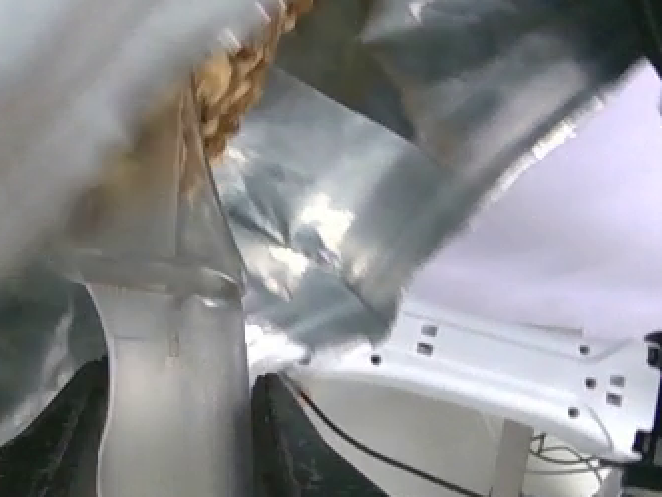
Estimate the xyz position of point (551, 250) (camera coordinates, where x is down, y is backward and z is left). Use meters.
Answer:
(0.003, -0.755, -0.183)

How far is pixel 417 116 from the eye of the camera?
0.659ft

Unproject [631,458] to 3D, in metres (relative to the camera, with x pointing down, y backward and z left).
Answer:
(0.113, -0.477, -0.159)

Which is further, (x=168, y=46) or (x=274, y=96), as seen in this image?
(x=274, y=96)

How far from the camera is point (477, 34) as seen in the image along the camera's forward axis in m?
0.200

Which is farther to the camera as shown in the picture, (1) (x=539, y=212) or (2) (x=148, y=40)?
(1) (x=539, y=212)

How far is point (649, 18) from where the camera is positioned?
17.5cm

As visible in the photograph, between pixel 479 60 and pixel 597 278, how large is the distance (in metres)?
0.601

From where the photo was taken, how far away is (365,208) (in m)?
0.207

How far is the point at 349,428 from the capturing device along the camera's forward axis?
0.938 m

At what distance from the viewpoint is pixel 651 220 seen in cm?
71.9

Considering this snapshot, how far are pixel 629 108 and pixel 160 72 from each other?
603 mm

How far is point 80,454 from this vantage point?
100mm

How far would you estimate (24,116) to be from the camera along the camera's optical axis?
0.392 feet

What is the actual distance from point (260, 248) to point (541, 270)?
0.596 m

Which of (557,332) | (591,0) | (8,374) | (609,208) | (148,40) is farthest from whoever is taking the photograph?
(609,208)

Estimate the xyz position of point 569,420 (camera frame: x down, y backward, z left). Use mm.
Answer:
(92, -471, -125)

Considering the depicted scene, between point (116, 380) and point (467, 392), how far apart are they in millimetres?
363

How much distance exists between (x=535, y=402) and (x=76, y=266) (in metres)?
0.378

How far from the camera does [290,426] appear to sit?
0.372 ft

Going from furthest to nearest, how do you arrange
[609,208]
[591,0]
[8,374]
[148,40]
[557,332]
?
[609,208], [557,332], [591,0], [8,374], [148,40]

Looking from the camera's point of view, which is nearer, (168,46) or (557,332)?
(168,46)
